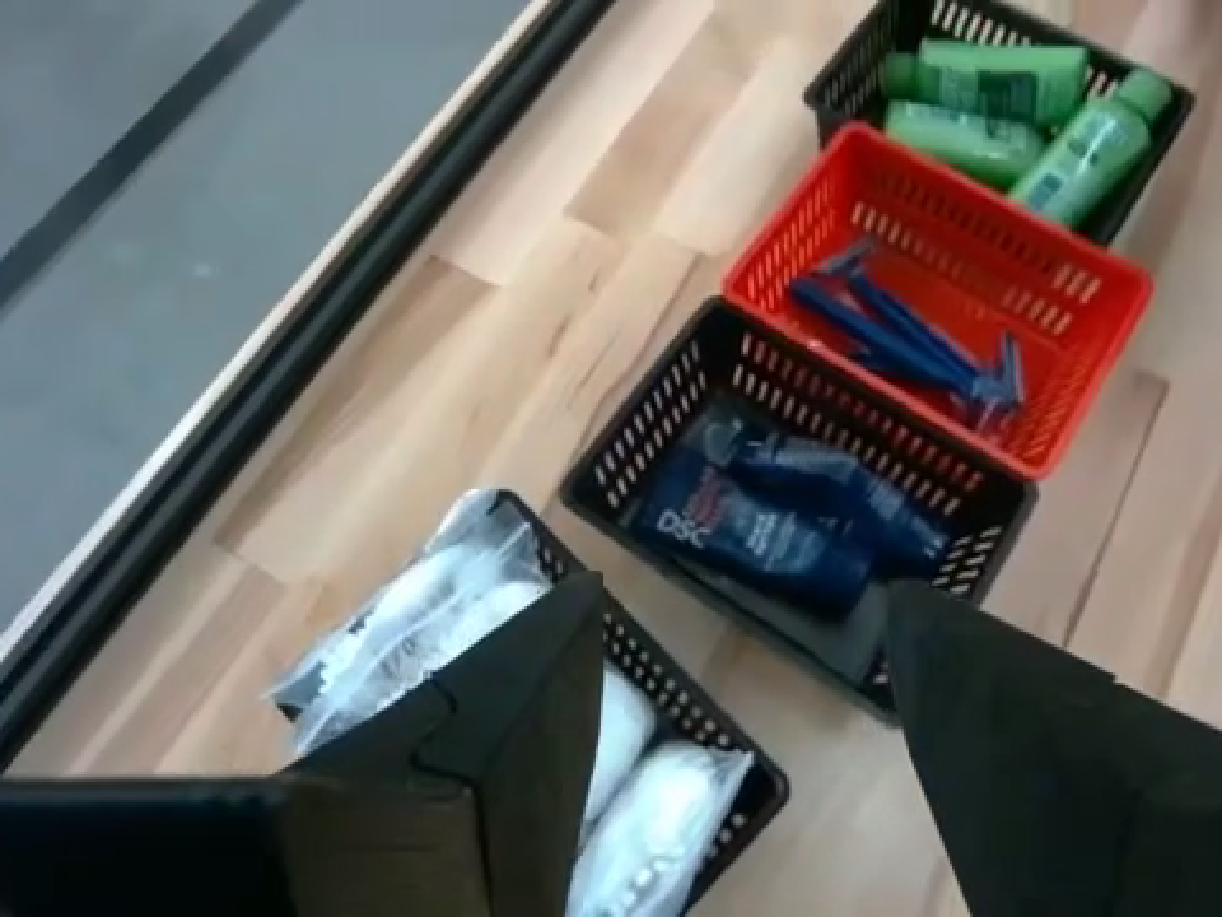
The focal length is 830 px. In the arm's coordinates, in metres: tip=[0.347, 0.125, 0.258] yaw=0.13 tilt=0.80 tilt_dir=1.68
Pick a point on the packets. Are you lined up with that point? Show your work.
Packets: at (454, 612)
Where the gripper would land if it went straight down: (696, 765)
Error right in the picture ≈ -0.083 m
Error up in the picture ≈ 0.049 m
Picture right, in the arm's axes = (cos(yaw), sin(yaw)) = (cos(0.13), sin(0.13)) = (0.992, 0.130)
Picture up, in the arm's axes = (-sin(yaw), cos(yaw)) = (-0.130, 0.992)
Move = error right × picture right + error up × picture up = -0.083 × (0.992, 0.130) + 0.049 × (-0.130, 0.992) = (-0.089, 0.038) m
New position = tip + move = (0.347, 0.125) + (-0.089, 0.038) = (0.258, 0.163) m
Length of the move = √((-0.089)² + 0.038²) = 0.097 m
Lined up (within 0.02 m)? 0.097 ≥ 0.02, so no
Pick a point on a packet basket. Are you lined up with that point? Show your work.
Packet basket: at (742, 739)
Where the gripper would land if it went straight down: (696, 765)
Error right in the picture ≈ 0.017 m
Error up in the picture ≈ 0.009 m
Picture right, in the arm's axes = (cos(yaw), sin(yaw)) = (cos(0.13), sin(0.13)) = (0.992, 0.130)
Picture up, in the arm's axes = (-sin(yaw), cos(yaw)) = (-0.130, 0.992)
Move = error right × picture right + error up × picture up = 0.017 × (0.992, 0.130) + 0.009 × (-0.130, 0.992) = (0.016, 0.011) m
New position = tip + move = (0.347, 0.125) + (0.016, 0.011) = (0.363, 0.136) m
Length of the move = √(0.016² + 0.011²) = 0.019 m
Lined up (within 0.02 m)? 0.019 < 0.02, so yes
